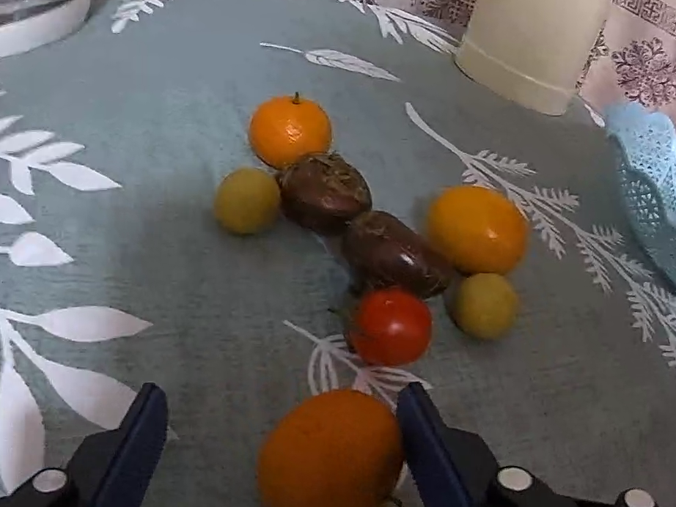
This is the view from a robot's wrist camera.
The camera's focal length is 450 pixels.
### How wide is the yellow fruit at column 248, row 193 from the gripper's point of view?
Roughly 2.6 cm.

### What's the z-distance of the yellow fruit at column 248, row 193 from the camera?
17.6 cm from the camera.

